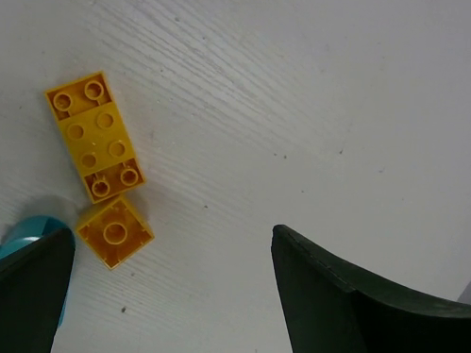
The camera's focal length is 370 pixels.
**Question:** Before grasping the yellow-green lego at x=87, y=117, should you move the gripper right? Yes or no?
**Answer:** No.

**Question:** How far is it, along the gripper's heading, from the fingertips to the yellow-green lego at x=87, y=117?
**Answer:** That'd be 0.067 metres.

